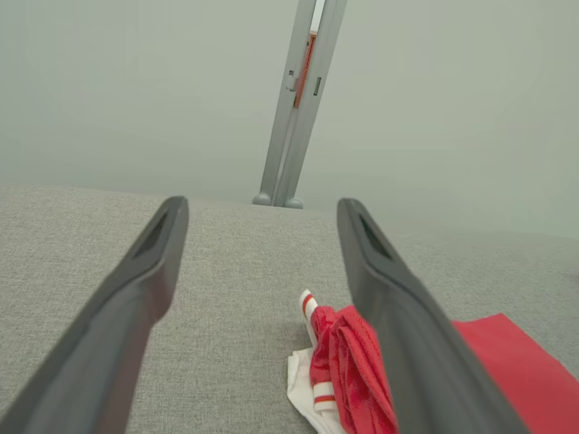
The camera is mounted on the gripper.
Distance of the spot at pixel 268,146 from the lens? Its depth is about 76.4 cm.
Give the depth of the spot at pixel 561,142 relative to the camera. It's roughly 90.8 cm from the lens.
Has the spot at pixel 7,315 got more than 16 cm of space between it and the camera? yes
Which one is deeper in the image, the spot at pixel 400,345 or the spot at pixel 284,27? My answer is the spot at pixel 284,27.
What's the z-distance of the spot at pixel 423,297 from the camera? It's roughly 7.8 cm from the lens.
